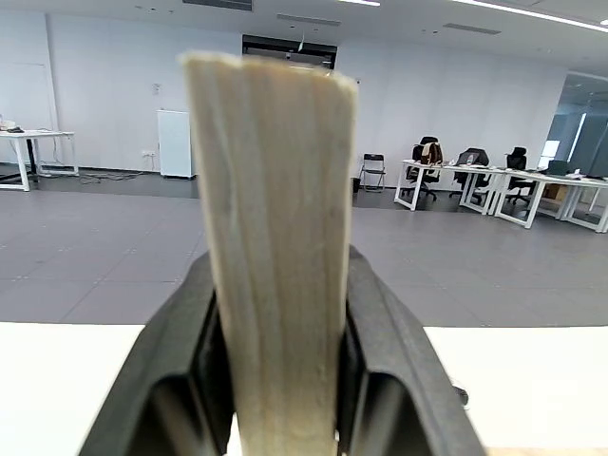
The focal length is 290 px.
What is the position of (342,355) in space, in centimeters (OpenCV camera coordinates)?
(0.8, 2.4, 6.1)

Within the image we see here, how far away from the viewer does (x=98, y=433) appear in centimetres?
4.6

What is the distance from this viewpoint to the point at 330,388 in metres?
0.06

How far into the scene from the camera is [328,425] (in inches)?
2.68

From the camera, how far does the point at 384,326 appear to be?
0.06m

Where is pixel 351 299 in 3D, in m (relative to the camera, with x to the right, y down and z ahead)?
(0.011, 0.013, 0.063)

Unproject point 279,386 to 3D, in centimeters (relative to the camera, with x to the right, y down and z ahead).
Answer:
(-0.5, 3.3, 6.4)

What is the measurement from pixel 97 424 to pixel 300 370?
0.04m

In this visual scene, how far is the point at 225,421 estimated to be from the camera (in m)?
0.07

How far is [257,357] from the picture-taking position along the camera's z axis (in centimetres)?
6.2

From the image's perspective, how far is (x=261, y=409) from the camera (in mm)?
67

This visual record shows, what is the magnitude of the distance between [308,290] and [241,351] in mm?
20

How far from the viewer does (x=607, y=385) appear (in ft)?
1.49

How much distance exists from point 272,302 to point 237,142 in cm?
3.2

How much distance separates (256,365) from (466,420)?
0.04 metres

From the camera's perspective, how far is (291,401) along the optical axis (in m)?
0.07

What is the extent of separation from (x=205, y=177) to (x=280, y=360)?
0.04 m
